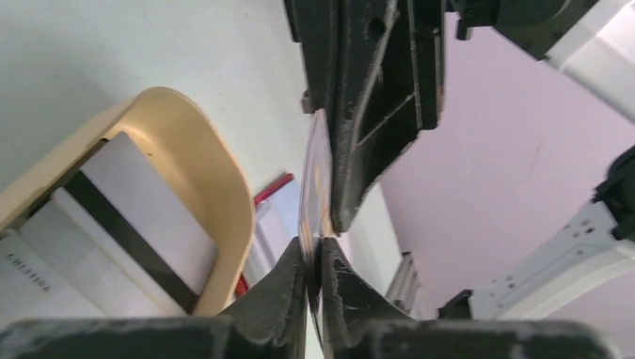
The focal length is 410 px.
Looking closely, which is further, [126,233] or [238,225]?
[238,225]

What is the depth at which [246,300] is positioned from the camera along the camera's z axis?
0.087 m

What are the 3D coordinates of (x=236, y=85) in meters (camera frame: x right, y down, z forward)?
(-0.074, -0.086, 0.371)

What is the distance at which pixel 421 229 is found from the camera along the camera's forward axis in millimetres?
842

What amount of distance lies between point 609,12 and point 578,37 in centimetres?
1.9

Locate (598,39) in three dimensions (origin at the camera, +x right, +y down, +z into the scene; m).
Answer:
(0.170, -0.085, 0.246)

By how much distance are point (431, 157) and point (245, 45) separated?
0.509 m

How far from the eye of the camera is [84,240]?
0.160 m

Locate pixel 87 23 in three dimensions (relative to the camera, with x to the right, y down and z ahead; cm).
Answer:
(-13.0, -8.8, 23.1)

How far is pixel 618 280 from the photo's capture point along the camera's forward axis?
722mm

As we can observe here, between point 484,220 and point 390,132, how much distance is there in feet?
2.213

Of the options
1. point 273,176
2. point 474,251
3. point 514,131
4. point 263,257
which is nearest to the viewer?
point 263,257

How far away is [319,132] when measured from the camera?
16.1 cm

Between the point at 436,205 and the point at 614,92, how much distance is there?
56.6 cm

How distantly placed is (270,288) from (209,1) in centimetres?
34.2

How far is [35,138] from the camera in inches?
7.17

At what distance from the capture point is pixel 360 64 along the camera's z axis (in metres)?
0.163

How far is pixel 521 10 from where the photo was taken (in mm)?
230

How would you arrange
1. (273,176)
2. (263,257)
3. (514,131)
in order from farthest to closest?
(514,131) → (273,176) → (263,257)

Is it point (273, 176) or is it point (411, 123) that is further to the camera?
point (273, 176)

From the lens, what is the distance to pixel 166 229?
201mm

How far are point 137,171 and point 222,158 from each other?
0.177 ft

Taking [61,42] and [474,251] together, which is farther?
[474,251]
